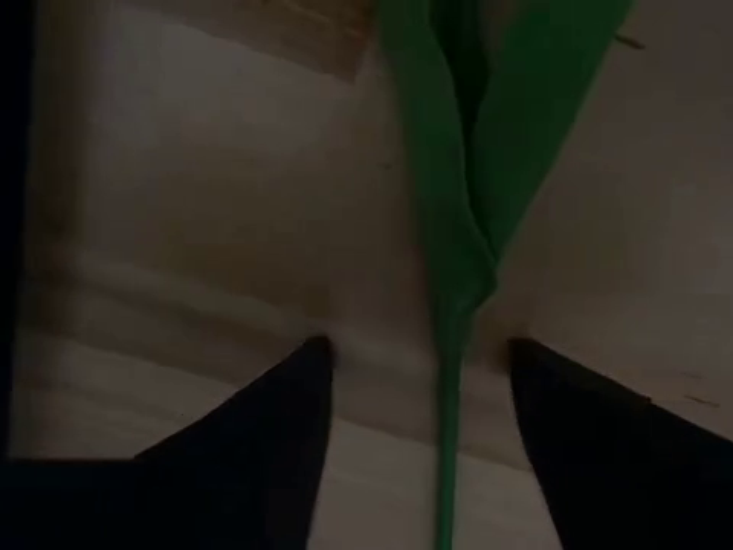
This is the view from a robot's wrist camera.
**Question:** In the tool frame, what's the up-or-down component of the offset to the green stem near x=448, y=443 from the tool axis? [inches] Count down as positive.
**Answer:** +0.9

